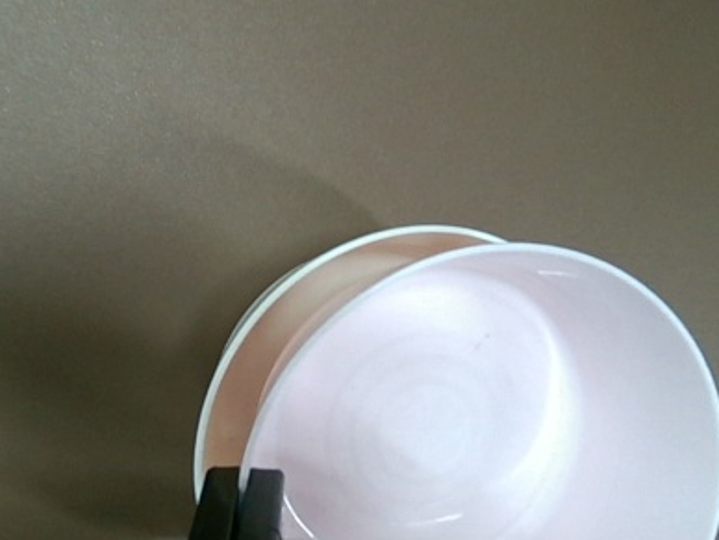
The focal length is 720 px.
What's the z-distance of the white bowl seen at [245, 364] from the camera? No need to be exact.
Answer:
Approx. 21 centimetres.
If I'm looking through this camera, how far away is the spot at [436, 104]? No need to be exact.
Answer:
Approx. 23 centimetres.
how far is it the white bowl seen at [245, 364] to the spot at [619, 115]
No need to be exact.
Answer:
Approx. 15 centimetres.
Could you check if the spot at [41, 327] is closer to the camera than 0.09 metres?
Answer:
No.
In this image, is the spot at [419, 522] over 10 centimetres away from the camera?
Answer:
Yes.
